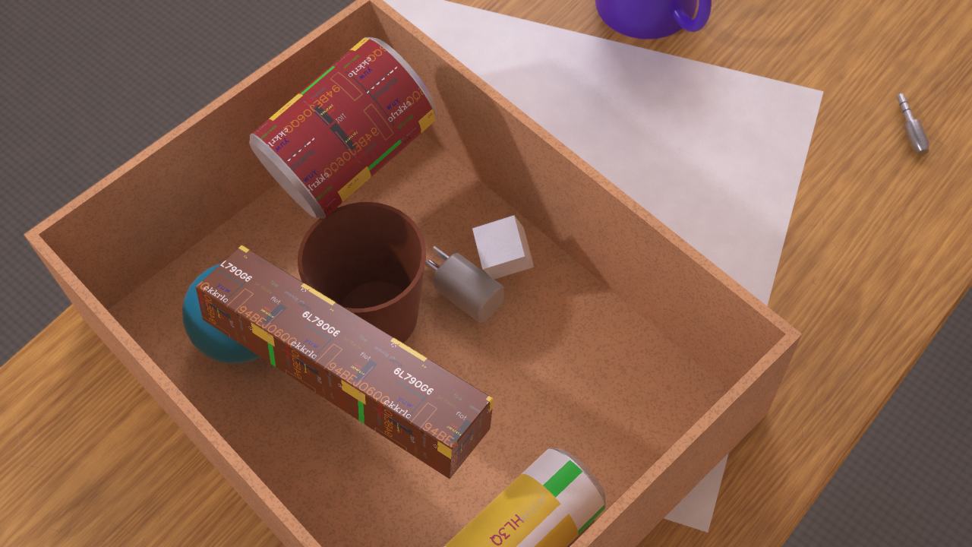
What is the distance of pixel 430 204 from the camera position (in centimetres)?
90.6

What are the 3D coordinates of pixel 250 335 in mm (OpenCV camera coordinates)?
(-149, 39, 745)

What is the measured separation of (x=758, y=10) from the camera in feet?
3.27

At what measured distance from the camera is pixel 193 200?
85.9 cm

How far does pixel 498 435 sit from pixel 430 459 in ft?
0.35

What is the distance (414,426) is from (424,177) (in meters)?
0.28

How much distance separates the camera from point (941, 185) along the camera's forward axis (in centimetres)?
90.3

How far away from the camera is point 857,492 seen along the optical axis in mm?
1747

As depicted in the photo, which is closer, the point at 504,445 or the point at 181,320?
the point at 504,445

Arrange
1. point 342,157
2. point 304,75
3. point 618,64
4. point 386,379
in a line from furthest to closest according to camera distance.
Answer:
point 618,64
point 304,75
point 342,157
point 386,379

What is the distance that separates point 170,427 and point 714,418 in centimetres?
38.2

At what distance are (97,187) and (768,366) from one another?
45.0cm

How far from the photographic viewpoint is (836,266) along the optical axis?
0.87 metres

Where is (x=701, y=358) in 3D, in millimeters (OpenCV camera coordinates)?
(151, 59, 820)

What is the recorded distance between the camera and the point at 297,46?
837mm

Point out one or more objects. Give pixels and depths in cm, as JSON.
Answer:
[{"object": "can", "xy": [344, 126], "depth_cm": 75.9}, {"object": "box", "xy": [346, 360], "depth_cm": 71.7}]

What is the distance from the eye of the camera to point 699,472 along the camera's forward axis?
0.76 metres

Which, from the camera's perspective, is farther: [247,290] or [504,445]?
[504,445]
